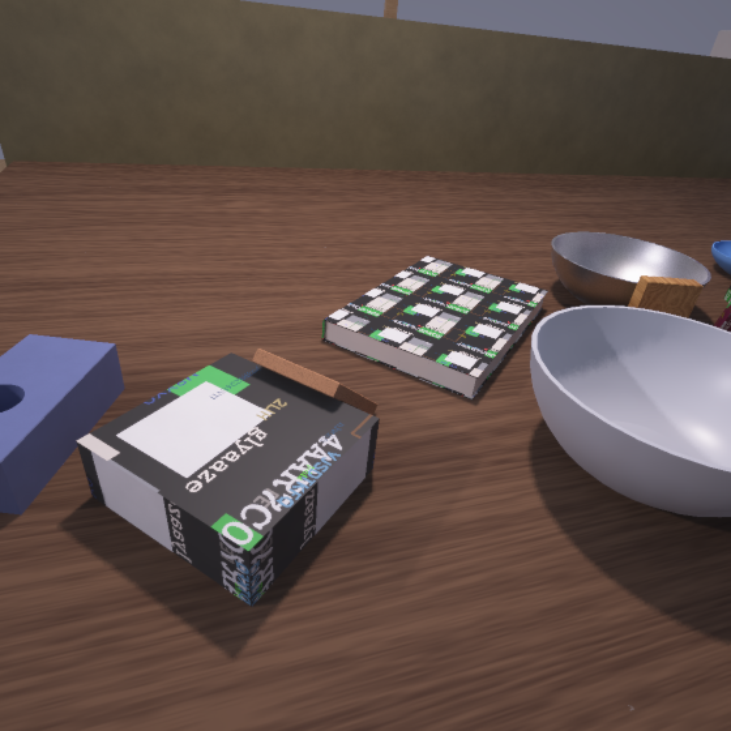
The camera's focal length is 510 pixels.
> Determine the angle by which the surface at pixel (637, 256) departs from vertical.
26 deg
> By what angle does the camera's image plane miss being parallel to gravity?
33 deg
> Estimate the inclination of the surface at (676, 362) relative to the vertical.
27 deg
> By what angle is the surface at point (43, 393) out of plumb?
90 deg
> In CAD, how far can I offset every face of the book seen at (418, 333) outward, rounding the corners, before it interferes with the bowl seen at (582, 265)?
0.024 meters
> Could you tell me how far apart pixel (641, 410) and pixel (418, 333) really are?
0.176 meters
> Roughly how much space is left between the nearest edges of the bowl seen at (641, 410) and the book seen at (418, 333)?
0.042 meters
